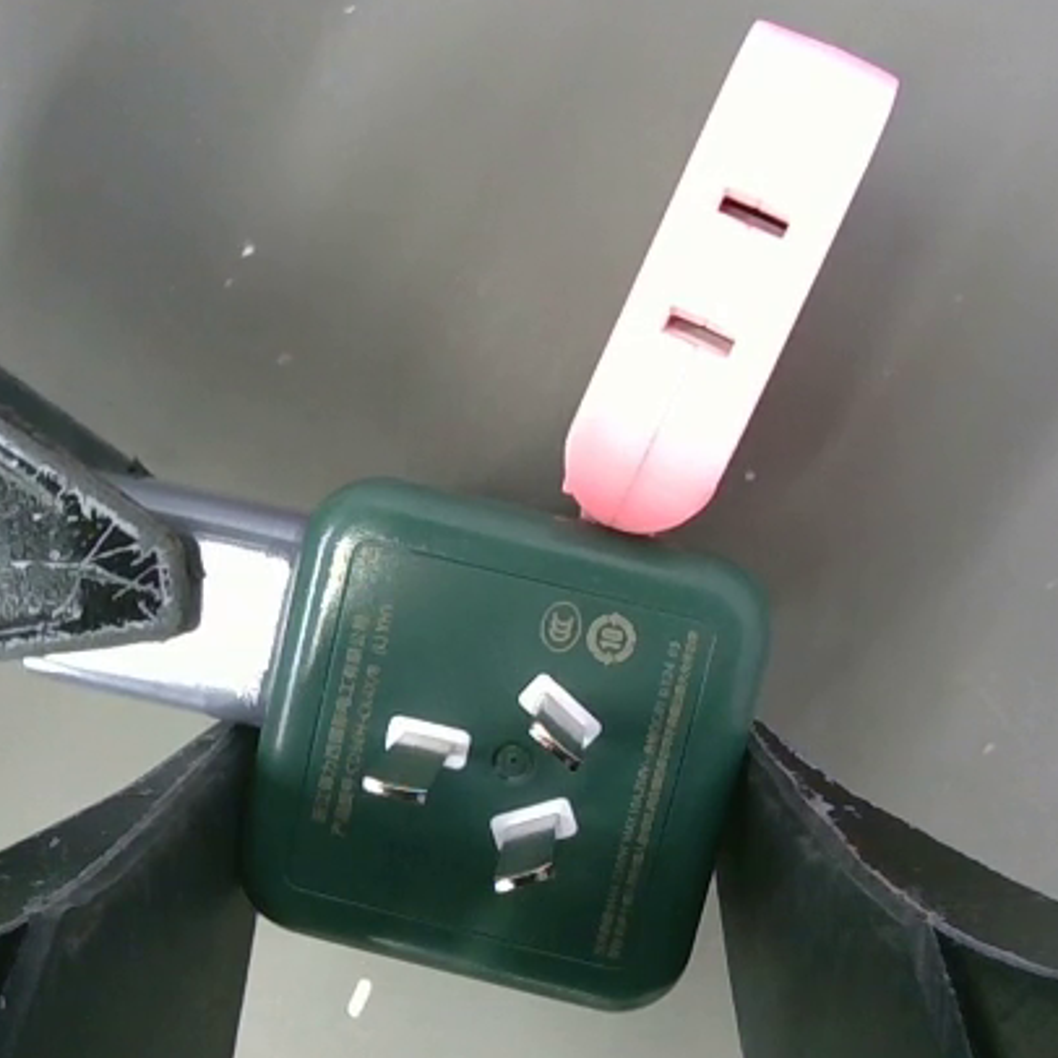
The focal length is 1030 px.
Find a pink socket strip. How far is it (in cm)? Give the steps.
Pixel: (798, 118)
Edge pixels: (611, 525), (831, 47)
Apparent size = √((831 − 611)² + (525 − 47)²) = 526 px
True size ≈ 5.6 cm
Distance = focal length × true size ÷ apparent size = 1030 × 5.6 ÷ 526 = 11.0 cm
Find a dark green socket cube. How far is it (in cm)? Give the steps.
Pixel: (433, 600)
Edge pixels: (272, 690), (731, 798)
Apparent size = √((731 − 272)² + (798 − 690)²) = 472 px
True size ≈ 5.6 cm
Distance = focal length × true size ÷ apparent size = 1030 × 5.6 ÷ 472 = 12.2 cm
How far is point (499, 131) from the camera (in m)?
0.17
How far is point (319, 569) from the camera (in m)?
0.12
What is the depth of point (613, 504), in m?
0.12
